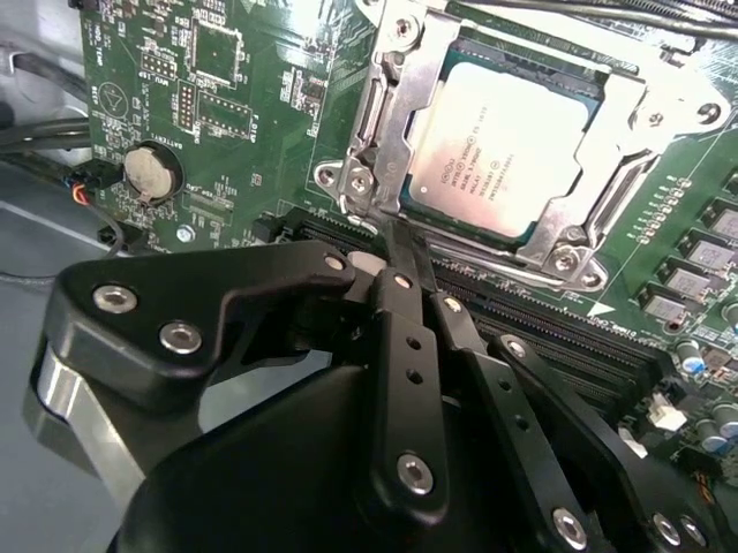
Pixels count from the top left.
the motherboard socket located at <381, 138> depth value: 5 inches
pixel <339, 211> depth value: 6 inches
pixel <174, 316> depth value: 3 inches
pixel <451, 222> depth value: 6 inches
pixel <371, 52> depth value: 5 inches
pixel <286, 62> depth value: 6 inches
